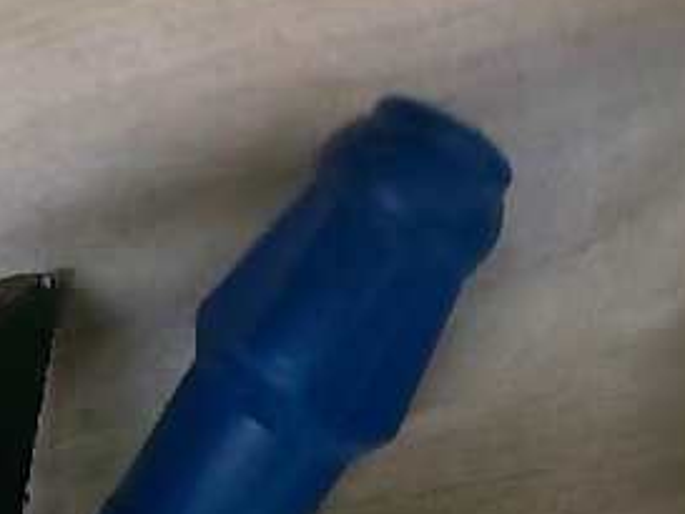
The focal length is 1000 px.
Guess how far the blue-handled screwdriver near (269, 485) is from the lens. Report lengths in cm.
8.9 centimeters
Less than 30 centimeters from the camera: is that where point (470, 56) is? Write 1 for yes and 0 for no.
1
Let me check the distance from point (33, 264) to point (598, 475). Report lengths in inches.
2.5 inches
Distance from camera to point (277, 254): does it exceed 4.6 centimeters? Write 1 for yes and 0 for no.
1
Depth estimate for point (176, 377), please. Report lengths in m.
0.105 meters
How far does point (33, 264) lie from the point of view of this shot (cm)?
10.3 centimeters
